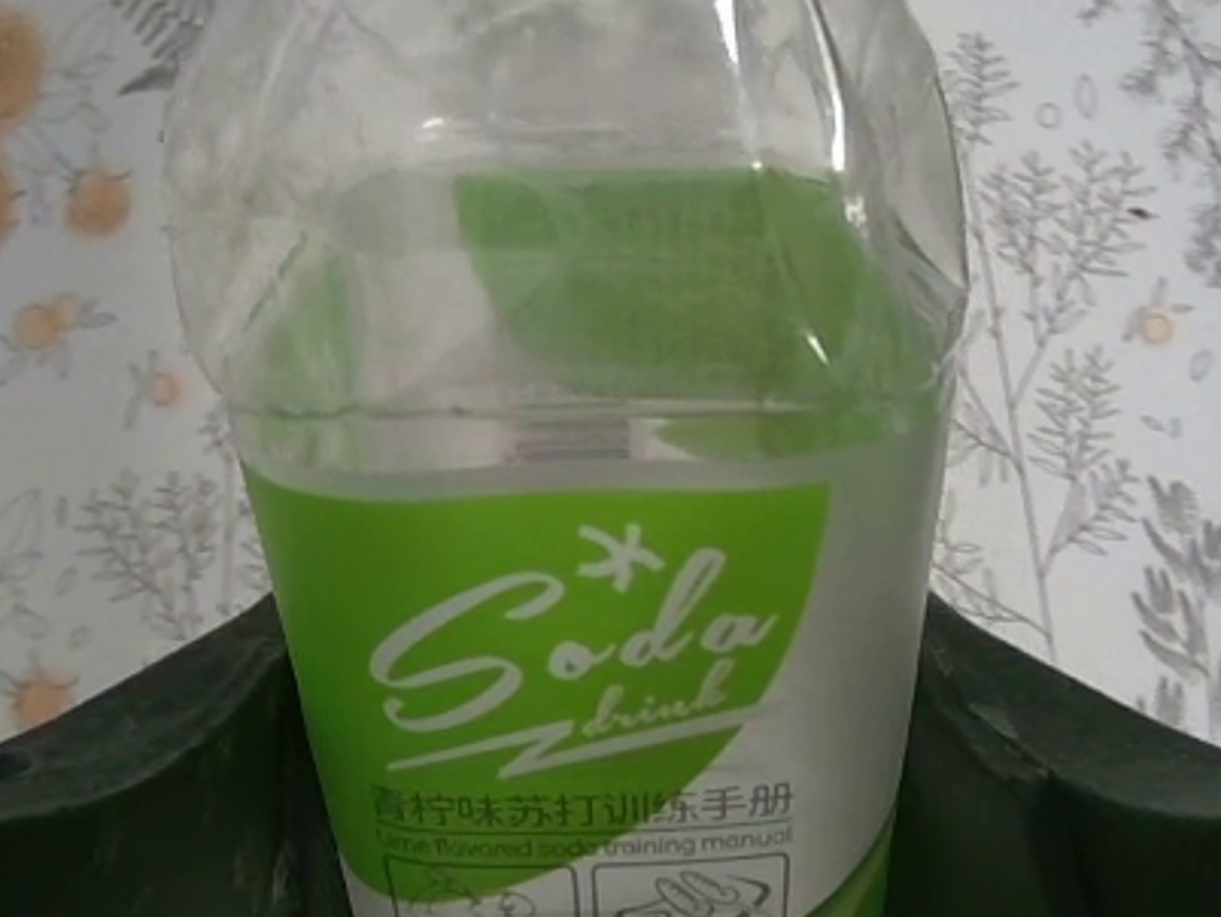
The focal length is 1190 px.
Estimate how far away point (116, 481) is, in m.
0.32
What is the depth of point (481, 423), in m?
0.08
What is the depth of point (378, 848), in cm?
9.5
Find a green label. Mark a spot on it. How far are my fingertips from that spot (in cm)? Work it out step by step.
Where the fingertips would meet: pixel (615, 550), depth ~ 14.9 cm
Green label: pixel (505, 654), depth ~ 8.1 cm
Forward = object depth - fingertip depth = 8.1 - 14.9 = -6.8 cm
Right of the fingertips ~ -0.8 cm
Down from the fingertips ~ -0.1 cm
Straight-line distance = sqrt(forward**2 + right**2 + down**2) = sqrt((-6.8)**2 + (-0.8)**2 + (-0.1)**2) = 6.8 cm
